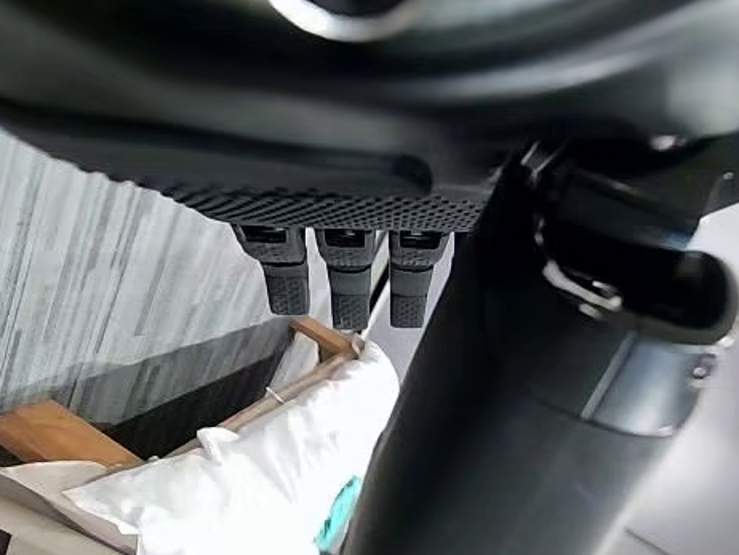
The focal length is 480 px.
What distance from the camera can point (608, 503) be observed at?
0.197ft

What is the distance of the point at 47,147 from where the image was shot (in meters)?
0.07

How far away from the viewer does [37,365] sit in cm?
106.5

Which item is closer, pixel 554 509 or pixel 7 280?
pixel 554 509

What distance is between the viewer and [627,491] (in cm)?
6.1

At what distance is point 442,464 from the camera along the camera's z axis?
6.4 centimetres

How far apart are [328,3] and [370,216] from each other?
2.06 inches

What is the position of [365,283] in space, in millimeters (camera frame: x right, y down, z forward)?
(-1, 3, 187)

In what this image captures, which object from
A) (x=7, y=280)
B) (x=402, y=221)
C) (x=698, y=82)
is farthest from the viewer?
(x=7, y=280)

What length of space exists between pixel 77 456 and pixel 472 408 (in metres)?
1.11

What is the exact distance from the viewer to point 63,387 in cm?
114.6

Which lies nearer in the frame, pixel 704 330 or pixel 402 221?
pixel 704 330

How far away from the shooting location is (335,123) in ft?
0.20

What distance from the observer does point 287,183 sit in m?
0.07

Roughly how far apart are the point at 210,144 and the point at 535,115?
41 mm

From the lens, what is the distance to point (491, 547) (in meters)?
0.06

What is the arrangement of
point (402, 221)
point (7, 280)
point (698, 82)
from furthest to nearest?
point (7, 280)
point (402, 221)
point (698, 82)

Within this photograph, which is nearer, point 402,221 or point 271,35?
point 271,35

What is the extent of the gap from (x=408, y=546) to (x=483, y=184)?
0.05 metres

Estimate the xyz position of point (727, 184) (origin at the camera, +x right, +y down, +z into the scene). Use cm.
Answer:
(4.8, -1.2, 6.3)

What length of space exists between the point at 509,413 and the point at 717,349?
2.6cm

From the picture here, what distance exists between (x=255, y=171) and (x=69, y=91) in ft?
0.07

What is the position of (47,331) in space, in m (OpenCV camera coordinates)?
(-0.671, 0.117, 1.059)
